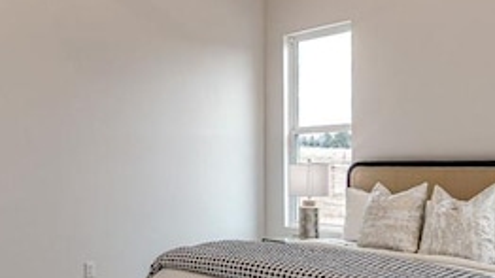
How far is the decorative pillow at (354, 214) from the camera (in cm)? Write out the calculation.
Edges: (359, 188), (346, 240)
Real size ≈ 38.2 cm
Apparent size = √((359 − 346)² + (240 − 188)²) = 54 px
Focal length ≈ 620 px
Depth = focal length × real size / apparent size = 620 × 38.2 / 54 = 438.6 cm
